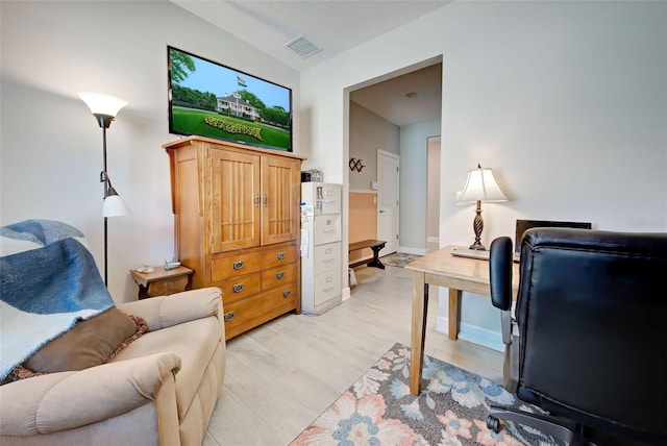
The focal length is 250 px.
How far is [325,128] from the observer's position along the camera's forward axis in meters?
2.94

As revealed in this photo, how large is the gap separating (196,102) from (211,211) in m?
1.03

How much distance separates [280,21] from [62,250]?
236 cm

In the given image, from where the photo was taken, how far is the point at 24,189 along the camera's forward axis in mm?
1524

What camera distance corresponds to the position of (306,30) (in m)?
2.41

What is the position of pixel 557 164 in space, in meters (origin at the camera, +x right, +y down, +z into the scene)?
(1.50, -0.40, 1.71)

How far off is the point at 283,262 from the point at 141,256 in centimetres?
112

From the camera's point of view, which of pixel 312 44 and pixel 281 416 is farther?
pixel 312 44

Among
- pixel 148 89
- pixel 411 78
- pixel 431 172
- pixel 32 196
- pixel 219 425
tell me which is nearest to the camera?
pixel 219 425

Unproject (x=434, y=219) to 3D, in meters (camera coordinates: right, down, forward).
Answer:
(2.23, -0.08, 5.66)

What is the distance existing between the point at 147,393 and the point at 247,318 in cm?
143

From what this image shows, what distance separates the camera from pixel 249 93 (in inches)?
96.3

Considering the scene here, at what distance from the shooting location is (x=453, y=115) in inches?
83.0

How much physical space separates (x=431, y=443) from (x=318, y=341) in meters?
1.05

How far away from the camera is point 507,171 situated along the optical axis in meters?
1.89

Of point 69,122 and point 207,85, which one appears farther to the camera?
point 207,85

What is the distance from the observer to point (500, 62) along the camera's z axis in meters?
1.89

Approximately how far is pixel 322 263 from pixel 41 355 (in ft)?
6.32

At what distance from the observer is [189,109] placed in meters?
2.14

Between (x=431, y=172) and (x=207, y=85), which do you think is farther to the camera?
(x=431, y=172)

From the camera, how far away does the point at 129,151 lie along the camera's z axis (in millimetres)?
1912

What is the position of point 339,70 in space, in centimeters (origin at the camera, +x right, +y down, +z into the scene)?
(6, -168, 280)

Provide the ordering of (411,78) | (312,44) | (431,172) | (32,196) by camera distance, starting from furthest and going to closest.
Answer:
(431,172)
(411,78)
(312,44)
(32,196)
